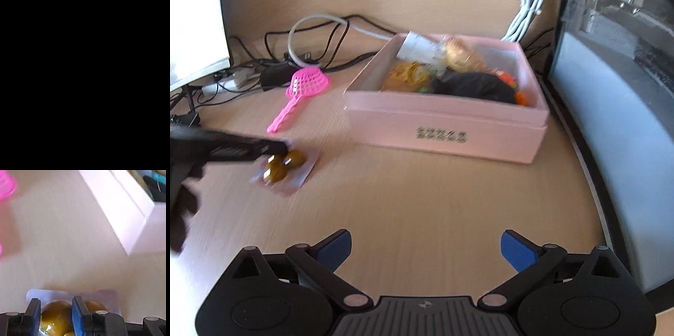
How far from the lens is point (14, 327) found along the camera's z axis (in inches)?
3.79

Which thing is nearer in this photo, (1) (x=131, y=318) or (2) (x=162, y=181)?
(1) (x=131, y=318)

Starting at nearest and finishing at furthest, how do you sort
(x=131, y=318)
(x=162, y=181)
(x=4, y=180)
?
(x=131, y=318), (x=4, y=180), (x=162, y=181)

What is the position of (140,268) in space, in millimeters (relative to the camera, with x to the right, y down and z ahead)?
(59, 16, 236)

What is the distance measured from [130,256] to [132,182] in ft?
0.252

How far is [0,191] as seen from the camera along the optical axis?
0.812 ft

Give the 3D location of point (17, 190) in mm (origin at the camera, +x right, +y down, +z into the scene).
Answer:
(-80, -78, 275)

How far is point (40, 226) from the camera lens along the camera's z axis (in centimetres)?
24.1

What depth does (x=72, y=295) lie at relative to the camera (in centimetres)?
19.1

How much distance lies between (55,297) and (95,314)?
0.272 ft

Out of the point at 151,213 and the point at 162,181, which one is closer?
the point at 151,213

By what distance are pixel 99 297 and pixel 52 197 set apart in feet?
0.474

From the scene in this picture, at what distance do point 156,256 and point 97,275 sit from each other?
8.1 centimetres

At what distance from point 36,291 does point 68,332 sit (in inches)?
2.55

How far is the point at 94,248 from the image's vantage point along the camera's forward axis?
238 mm

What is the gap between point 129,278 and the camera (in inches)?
8.74

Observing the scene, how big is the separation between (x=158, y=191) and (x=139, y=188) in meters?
0.099

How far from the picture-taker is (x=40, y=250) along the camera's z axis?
0.218m

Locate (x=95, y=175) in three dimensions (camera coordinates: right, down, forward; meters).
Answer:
(0.018, -0.101, 0.295)

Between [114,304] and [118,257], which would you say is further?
[118,257]

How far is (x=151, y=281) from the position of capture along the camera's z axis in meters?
0.226

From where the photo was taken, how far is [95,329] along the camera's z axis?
10.2cm

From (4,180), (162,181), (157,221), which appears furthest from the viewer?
(162,181)
